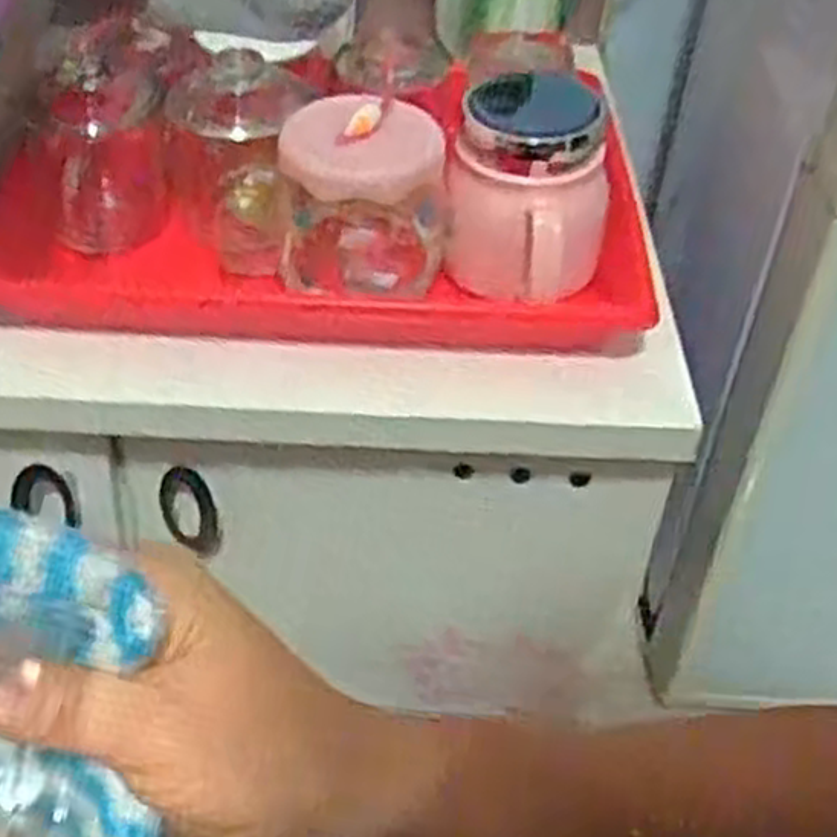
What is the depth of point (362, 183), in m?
0.576
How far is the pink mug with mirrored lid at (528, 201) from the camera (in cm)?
61.5
